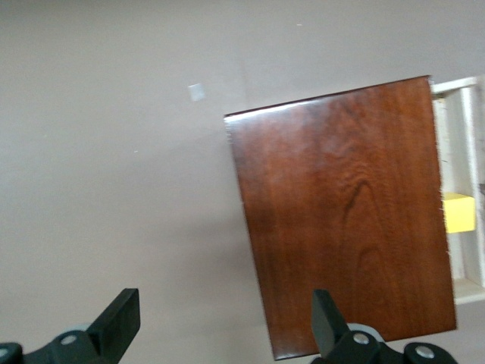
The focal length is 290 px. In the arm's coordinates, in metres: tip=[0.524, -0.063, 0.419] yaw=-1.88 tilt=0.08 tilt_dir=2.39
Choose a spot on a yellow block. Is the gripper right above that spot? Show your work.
Yellow block: at (458, 206)
Where the gripper would land: (242, 206)
Error right in the picture ≈ 0.311 m
Error up in the picture ≈ -0.015 m
Picture right, in the arm's axes = (cos(yaw), sin(yaw)) = (cos(-1.88), sin(-1.88)) = (-0.304, -0.953)
Picture up, in the arm's axes = (-sin(yaw), cos(yaw)) = (0.953, -0.304)
Move = error right × picture right + error up × picture up = 0.311 × (-0.304, -0.953) + (-0.015) × (0.953, -0.304) = (-0.109, -0.292) m
New position = tip + move = (0.524, -0.063) + (-0.109, -0.292) = (0.415, -0.355) m
Length of the move = √((-0.109)² + (-0.292)²) = 0.312 m
Lined up (within 0.02 m)? 0.312 ≥ 0.02, so no
